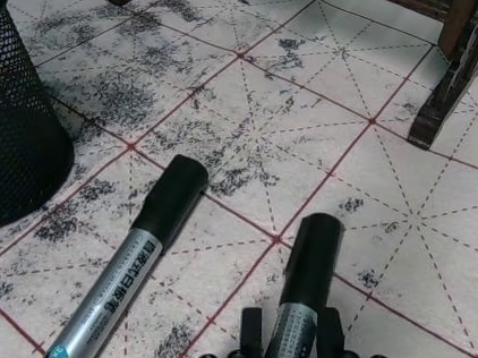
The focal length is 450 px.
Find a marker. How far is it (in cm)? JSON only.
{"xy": [175, 195], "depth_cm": 21.2}
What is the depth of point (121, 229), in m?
0.217
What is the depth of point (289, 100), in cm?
27.7
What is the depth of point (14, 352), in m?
0.180
